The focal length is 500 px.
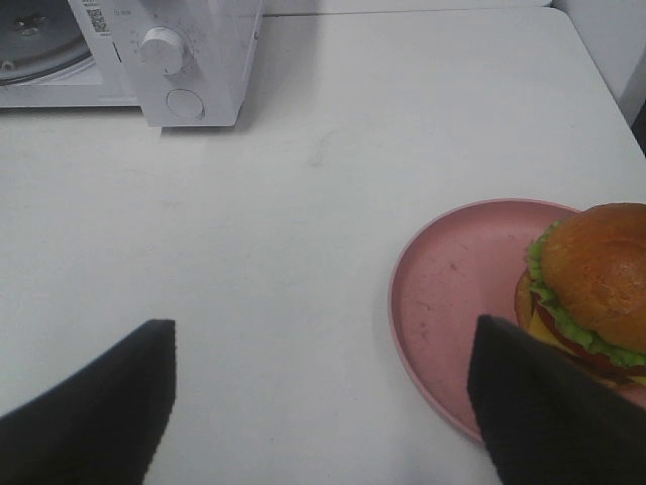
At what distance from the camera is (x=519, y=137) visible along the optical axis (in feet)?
1.671

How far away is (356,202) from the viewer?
1.525 ft

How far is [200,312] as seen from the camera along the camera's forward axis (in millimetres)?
400

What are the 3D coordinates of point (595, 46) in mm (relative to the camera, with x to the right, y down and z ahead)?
(319, -205, 595)

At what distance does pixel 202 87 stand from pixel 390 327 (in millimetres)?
293

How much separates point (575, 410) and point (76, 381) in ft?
0.269

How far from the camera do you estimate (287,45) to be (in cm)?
64.2

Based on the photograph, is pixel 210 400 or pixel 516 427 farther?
pixel 210 400

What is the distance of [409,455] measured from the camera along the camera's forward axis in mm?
323

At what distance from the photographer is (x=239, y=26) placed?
532mm

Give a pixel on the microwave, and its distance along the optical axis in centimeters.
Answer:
[173, 61], 44.6 centimeters

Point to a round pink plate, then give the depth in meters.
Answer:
[449,293], 0.387 meters

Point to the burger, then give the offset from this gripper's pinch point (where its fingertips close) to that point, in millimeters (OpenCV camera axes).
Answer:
(593, 286), offset (142, 2, 147)

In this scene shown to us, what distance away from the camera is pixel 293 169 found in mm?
499

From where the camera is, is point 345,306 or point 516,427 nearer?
point 516,427

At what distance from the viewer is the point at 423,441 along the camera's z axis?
1.076ft

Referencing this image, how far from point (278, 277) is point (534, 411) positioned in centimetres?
33.4

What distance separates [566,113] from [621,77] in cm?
8.3

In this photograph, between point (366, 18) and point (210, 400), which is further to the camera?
point (366, 18)

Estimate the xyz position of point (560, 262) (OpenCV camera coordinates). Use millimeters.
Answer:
(135, 22, 287)
